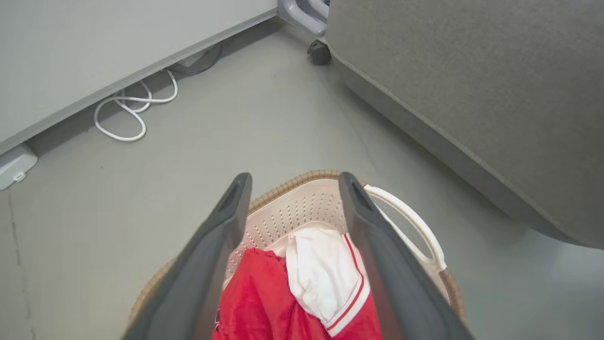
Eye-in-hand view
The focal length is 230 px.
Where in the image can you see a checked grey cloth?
I don't see the checked grey cloth anywhere in the frame.
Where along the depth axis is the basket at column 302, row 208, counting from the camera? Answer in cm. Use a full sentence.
In camera coordinates, the basket at column 302, row 208 has a depth of 31.9cm.
